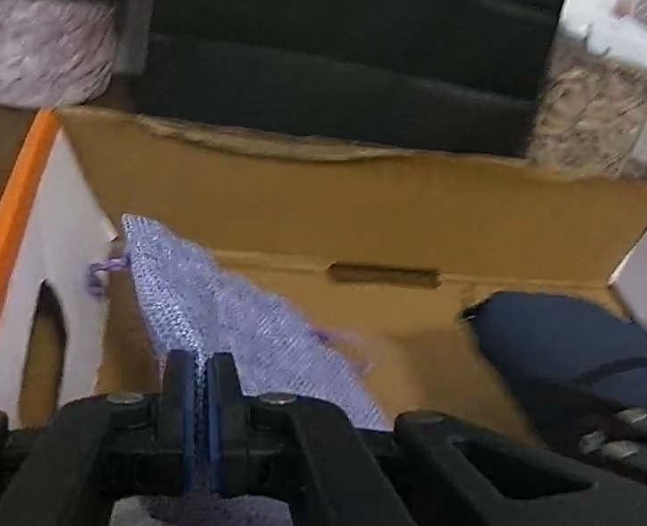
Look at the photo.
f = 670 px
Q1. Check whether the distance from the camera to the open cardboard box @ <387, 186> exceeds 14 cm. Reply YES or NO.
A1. YES

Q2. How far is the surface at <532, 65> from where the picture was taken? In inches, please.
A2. 16 in

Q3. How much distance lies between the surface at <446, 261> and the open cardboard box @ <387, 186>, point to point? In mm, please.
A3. 60 mm

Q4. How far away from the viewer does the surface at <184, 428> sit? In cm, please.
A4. 11 cm

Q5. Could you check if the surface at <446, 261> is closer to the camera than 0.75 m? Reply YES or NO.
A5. YES

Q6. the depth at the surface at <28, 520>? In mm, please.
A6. 65 mm

